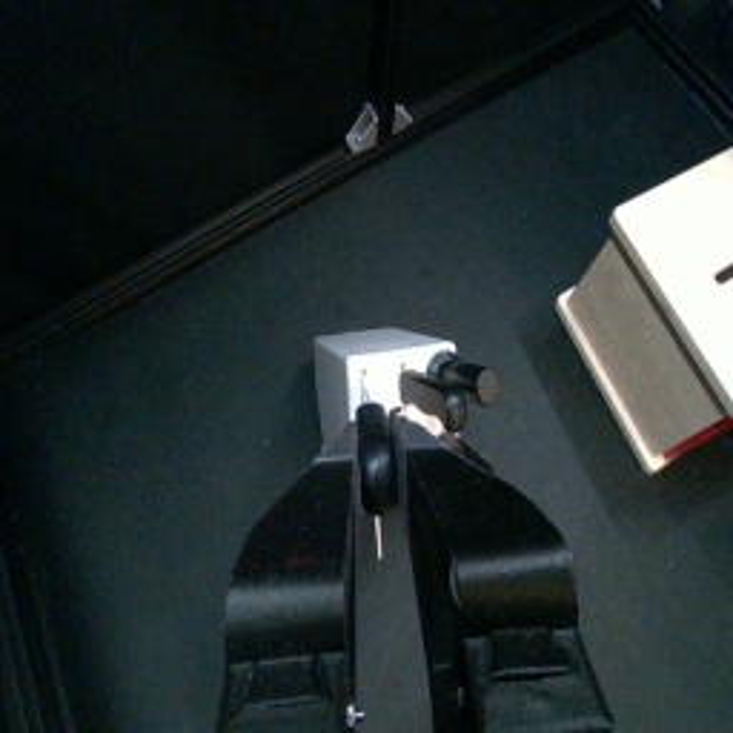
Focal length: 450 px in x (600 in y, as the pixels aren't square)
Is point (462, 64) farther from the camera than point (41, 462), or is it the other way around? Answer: point (462, 64)
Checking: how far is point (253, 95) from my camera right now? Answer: 0.393 m
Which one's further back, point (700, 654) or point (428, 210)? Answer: point (428, 210)
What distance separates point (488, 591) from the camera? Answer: 0.071 m
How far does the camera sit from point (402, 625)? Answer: 0.349 m
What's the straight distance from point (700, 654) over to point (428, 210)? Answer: 0.380 m
